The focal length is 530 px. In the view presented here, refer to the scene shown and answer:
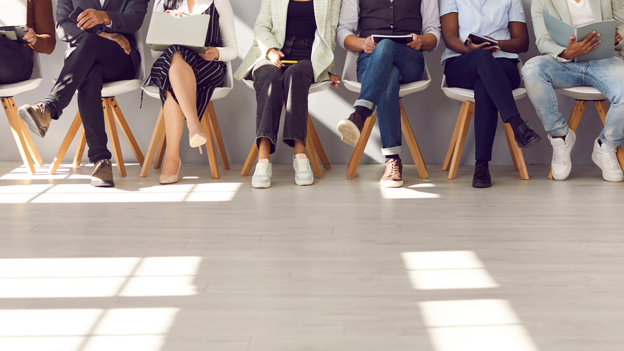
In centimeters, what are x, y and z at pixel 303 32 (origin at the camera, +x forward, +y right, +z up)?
(308, -5, 82)

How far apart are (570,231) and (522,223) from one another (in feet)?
0.59

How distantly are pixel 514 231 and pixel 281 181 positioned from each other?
4.39 feet

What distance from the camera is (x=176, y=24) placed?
9.11 feet

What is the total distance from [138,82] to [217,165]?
0.66 meters

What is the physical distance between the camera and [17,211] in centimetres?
229

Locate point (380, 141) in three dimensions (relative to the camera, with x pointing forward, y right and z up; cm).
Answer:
(354, 45, 22)

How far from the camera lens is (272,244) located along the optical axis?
1.84 meters

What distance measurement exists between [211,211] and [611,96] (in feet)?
7.05

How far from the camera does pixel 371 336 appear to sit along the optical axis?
120 centimetres

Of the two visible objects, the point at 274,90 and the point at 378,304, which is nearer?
the point at 378,304

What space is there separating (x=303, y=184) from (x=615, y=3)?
2045mm

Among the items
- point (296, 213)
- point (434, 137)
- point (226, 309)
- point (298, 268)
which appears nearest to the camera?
point (226, 309)

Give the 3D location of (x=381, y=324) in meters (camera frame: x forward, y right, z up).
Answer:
(1.25, 0.16, -0.35)

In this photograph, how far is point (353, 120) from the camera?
2.61m

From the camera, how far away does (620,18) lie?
9.90ft

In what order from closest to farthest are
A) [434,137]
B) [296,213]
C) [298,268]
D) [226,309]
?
[226,309] < [298,268] < [296,213] < [434,137]

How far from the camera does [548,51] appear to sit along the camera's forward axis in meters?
2.96

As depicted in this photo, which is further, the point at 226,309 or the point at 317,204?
the point at 317,204

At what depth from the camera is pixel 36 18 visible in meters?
3.18

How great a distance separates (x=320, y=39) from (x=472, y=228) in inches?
58.3

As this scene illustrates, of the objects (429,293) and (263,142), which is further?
(263,142)

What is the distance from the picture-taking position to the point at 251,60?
10.0 ft
